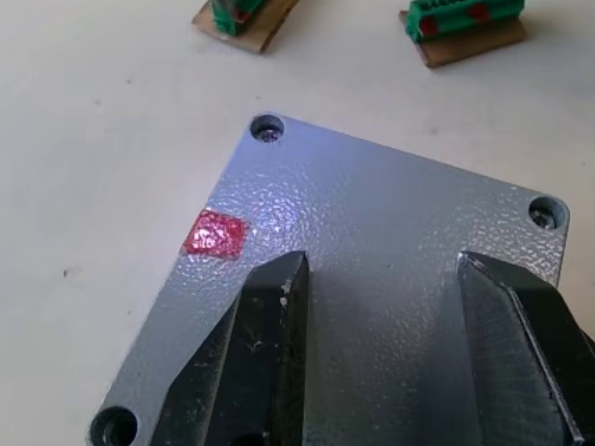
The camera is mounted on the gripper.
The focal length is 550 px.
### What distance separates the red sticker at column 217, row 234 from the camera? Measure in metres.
Approximately 0.108 m

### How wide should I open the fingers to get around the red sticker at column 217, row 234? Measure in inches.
Approximately 0.4 in

